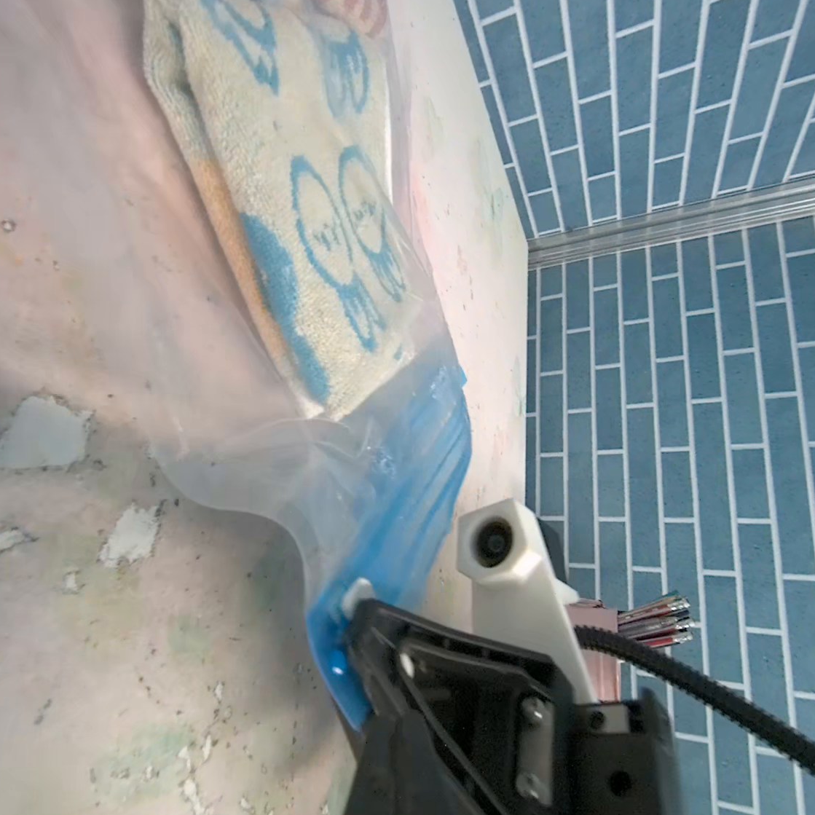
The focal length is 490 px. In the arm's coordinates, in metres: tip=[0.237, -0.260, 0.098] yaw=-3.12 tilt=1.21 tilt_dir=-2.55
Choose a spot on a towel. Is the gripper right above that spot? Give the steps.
Towel: at (268, 81)
Spot straight below the gripper: (92, 654)
Gap right in the image ≈ 0.044 m
Gap up in the image ≈ 0.174 m
Image right, in the arm's axes = (cos(yaw), sin(yaw)) = (cos(-3.12), sin(-3.12)) = (-1.000, -0.022)
Image up, in the arm's axes = (-sin(yaw), cos(yaw)) = (0.022, -1.000)
Move = gap right × image right + gap up × image up = 0.044 × (-1.000, -0.022) + 0.174 × (0.022, -1.000) = (-0.040, -0.175) m
New position = tip + move = (0.237, -0.260) + (-0.040, -0.175) = (0.197, -0.435) m
Length of the move = √((-0.040)² + (-0.175)²) = 0.180 m
Lined up (within 0.02 m)? 0.180 ≥ 0.02, so no
